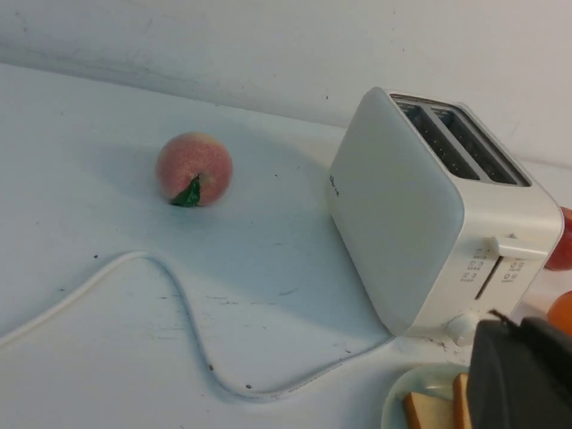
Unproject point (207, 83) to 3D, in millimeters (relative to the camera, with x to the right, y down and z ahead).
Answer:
(-110, -184, 761)

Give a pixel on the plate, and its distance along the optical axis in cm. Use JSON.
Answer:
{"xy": [414, 384], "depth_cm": 45.5}

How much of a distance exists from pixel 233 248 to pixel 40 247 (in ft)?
0.572

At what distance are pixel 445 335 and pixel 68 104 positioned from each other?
0.500 metres

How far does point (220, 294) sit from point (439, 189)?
21.4 cm

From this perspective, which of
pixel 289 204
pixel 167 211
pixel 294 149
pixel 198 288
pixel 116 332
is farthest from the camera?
pixel 294 149

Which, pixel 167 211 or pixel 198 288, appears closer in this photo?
pixel 198 288

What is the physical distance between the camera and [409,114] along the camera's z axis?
1.791ft

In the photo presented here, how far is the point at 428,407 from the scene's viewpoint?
42.5 centimetres

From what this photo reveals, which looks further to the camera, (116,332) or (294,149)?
(294,149)

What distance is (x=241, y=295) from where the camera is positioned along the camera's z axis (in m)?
0.496

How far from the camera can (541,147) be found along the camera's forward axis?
0.946 metres

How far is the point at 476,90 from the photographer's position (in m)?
0.841

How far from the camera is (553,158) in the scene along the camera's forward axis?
968 millimetres

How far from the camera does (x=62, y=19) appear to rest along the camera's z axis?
0.672m

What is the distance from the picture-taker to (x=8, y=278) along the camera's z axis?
1.444ft

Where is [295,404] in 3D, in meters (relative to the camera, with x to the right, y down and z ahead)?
(0.007, 0.149, 0.420)

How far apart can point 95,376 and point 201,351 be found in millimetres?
80
